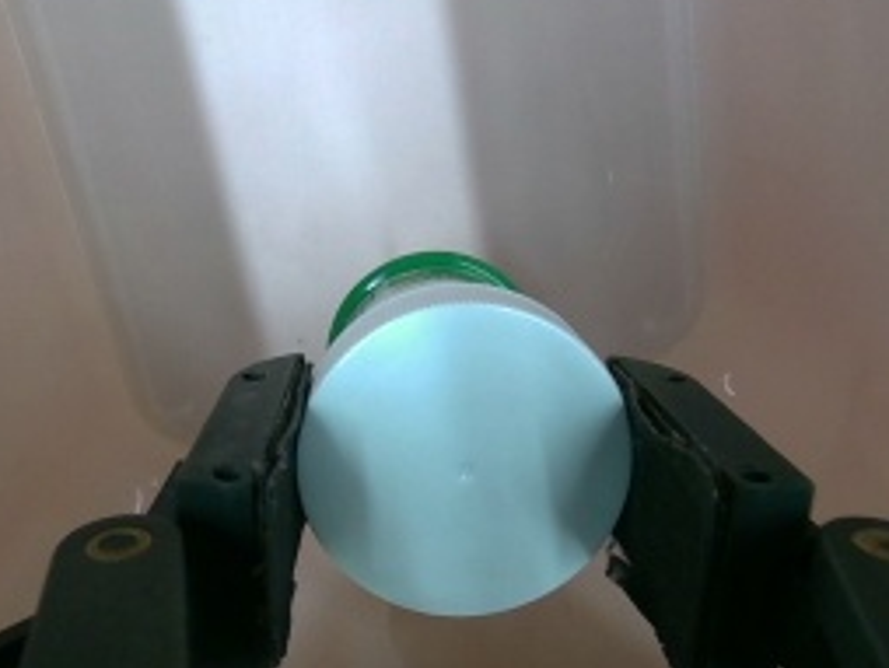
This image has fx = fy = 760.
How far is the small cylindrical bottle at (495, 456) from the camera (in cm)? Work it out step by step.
Real span ≈ 3.8 cm
Edge pixels: (305, 413), (623, 485)
Span in pixels = √((623 − 305)² + (485 − 413)²) = 326 px
Distance from the camera = focal length × real span ÷ span in pixels = 760 × 3.8 ÷ 326 = 8.9 cm
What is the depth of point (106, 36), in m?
0.16
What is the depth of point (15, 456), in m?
0.19
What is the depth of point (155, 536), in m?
0.07
